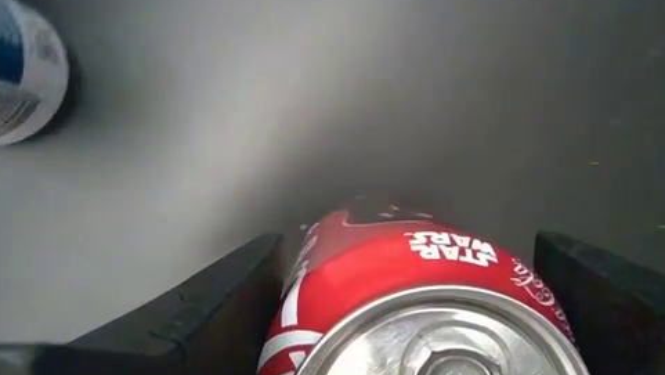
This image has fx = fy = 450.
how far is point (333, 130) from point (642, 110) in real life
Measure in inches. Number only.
6.0
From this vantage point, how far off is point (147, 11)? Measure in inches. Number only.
7.5
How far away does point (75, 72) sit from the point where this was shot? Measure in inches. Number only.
7.5
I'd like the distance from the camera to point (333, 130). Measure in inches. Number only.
7.8
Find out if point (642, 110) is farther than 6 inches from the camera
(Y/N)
Y.
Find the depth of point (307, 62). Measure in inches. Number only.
7.7
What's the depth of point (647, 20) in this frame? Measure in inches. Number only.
8.0
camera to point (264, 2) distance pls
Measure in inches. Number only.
7.6
